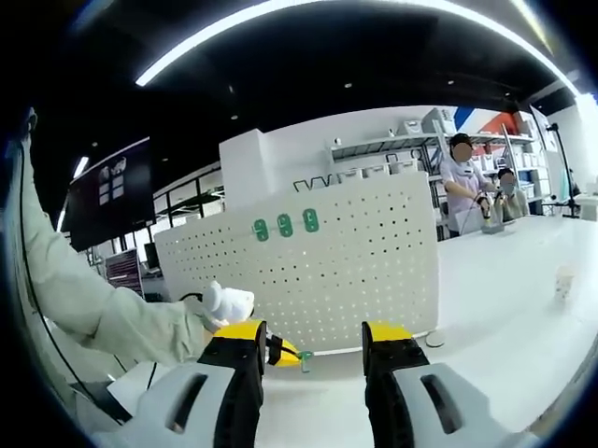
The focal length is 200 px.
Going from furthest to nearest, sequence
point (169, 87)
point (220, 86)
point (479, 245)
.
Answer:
point (220, 86), point (169, 87), point (479, 245)

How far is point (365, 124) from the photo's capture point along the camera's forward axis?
2671 mm

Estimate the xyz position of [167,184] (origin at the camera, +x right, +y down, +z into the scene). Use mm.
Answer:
(-3462, -1094, 3811)

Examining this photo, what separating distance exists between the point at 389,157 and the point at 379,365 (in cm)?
311.9

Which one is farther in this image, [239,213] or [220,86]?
[220,86]

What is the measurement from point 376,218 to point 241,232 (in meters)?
0.272

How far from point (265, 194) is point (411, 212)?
258.1 centimetres

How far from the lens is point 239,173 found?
110.02 inches

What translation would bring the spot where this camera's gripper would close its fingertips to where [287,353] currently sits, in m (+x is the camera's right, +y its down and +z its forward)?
(-0.051, 0.159, 0.164)

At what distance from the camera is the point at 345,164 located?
2807 millimetres

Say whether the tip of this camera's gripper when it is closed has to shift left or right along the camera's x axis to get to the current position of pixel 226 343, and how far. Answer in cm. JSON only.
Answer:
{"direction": "left", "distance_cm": 4.8}

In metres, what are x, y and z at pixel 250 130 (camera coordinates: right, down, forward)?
(-0.939, -1.573, 2.759)

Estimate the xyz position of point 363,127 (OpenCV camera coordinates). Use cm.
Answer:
(82.8, -157.0, 268.1)

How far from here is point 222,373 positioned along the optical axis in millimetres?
48

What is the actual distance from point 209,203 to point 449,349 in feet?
14.192

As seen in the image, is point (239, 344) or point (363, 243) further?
point (363, 243)

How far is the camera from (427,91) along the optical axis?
7.039 ft

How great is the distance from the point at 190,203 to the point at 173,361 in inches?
176.71

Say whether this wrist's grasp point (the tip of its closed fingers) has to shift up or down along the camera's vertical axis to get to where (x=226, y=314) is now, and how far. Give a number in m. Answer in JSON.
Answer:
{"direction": "down", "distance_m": 0.060}

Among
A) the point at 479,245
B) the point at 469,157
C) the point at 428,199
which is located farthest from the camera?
the point at 469,157

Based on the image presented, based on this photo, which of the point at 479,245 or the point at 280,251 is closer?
the point at 280,251

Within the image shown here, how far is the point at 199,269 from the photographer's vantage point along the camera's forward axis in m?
0.430

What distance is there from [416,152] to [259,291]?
124.61 inches

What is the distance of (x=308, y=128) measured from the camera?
2826mm

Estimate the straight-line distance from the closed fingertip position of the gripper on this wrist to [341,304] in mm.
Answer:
280

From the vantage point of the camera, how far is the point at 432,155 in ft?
8.425

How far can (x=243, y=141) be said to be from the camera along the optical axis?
2.750m
